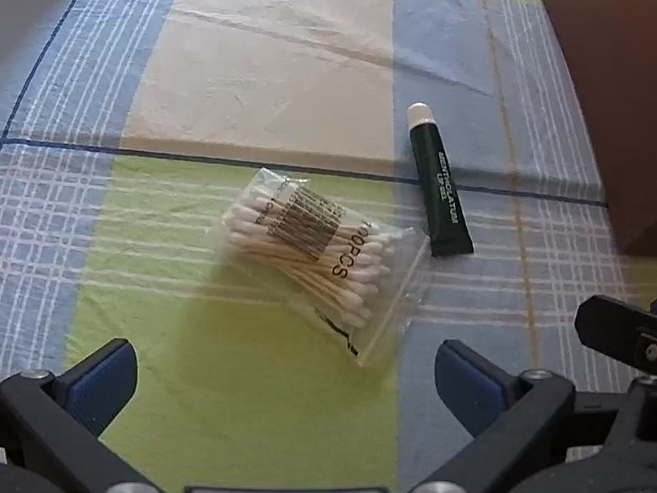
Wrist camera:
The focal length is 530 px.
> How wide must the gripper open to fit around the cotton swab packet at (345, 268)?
5.1 cm
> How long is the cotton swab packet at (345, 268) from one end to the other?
9.3 cm
